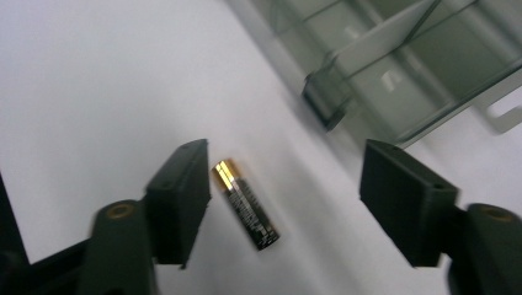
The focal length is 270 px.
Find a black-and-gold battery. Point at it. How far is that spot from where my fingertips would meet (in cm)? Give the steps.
Where the fingertips would meet: pixel (281, 162), depth ~ 11.2 cm
Black-and-gold battery: pixel (233, 184), depth ~ 14.9 cm
Forward = object depth - fingertip depth = 14.9 - 11.2 = 3.7 cm
Right of the fingertips ~ -2.4 cm
Down from the fingertips ~ 1.5 cm
Straight-line distance = sqrt(forward**2 + right**2 + down**2) = sqrt(3.7**2 + (-2.4)**2 + 1.5**2) = 4.7 cm
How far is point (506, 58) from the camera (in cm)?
15.9
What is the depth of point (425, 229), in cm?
6.7
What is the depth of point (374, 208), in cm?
8.9
